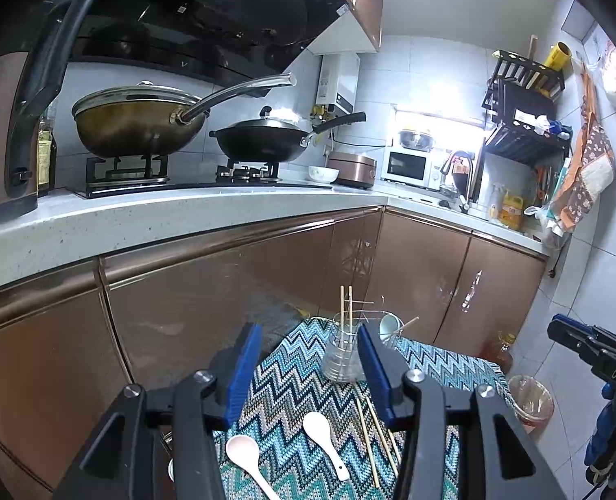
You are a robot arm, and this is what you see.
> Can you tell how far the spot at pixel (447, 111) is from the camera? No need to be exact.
around 1.35 m
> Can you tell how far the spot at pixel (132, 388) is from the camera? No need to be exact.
around 0.06 m
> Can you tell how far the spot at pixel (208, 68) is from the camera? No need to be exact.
around 0.67 m
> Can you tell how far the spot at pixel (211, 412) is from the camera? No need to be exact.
around 0.06 m
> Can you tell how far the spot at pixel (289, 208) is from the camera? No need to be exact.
around 0.45 m
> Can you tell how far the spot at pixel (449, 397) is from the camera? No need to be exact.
around 0.06 m
